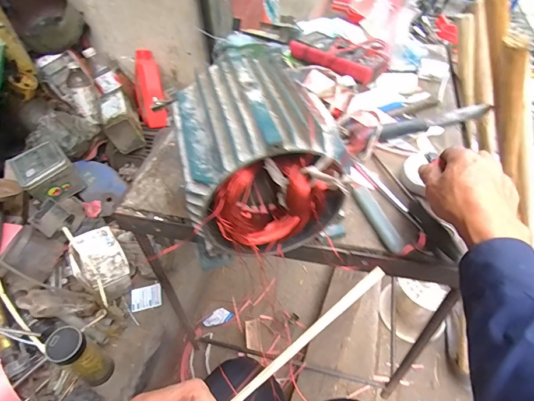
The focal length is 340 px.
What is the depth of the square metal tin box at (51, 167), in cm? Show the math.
Opposite edges: (33, 147), (61, 199)
Real size ≈ 15.0 cm
Size in pixels = √((61 − 33)² + (199 − 147)²) = 59 px
Depth = focal length × real size ÷ size in pixels = 340 × 15.0 ÷ 59 = 86.4 cm
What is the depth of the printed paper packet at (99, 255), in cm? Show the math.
Opposite edges: (109, 226), (109, 291)
Real size ≈ 15.5 cm
Size in pixels = 291 − 226 = 65 px
Depth = focal length × real size ÷ size in pixels = 340 × 15.5 ÷ 65 = 81.1 cm
